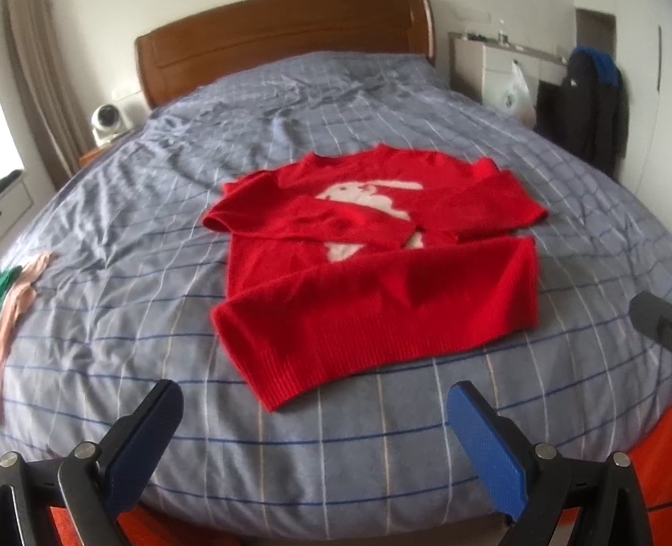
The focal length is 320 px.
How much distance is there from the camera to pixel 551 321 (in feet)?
0.876

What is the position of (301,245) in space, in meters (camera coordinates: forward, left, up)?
(0.365, 0.040, 0.032)

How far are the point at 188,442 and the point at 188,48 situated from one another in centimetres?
205.0

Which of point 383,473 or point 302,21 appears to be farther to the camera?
point 302,21

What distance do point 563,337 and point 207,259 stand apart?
41.6 centimetres

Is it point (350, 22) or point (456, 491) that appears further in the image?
point (350, 22)

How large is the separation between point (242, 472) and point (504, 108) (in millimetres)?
1946

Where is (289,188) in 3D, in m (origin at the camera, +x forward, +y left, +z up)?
(0.486, 0.072, 0.134)

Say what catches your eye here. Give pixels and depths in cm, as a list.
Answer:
- wide bed (122, 220): 48.2 cm
- red sweater (368, 271): 29.1 cm

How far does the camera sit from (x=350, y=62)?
1.335 meters

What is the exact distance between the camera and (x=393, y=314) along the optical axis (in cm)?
28.3

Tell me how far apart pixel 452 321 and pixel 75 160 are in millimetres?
2502

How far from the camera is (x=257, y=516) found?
192mm

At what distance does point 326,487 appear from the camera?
0.662 feet

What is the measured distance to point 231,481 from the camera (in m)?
0.202

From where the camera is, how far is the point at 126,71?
149.2cm

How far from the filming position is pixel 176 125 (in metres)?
1.059

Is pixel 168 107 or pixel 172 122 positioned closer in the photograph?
pixel 172 122
